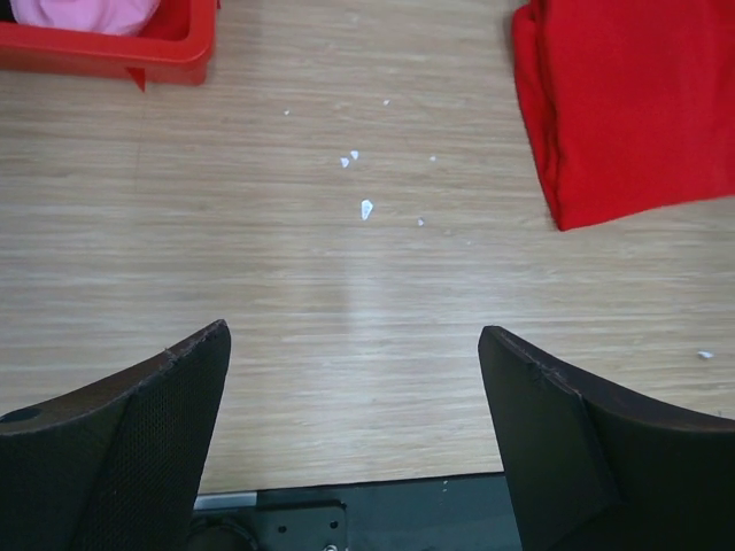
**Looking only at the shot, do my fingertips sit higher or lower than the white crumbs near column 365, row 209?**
Lower

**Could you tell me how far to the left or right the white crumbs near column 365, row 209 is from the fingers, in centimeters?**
Right: 0.3 centimeters

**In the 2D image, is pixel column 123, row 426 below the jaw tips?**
Yes

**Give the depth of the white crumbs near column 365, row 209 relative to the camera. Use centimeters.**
Approximately 36.5 centimeters

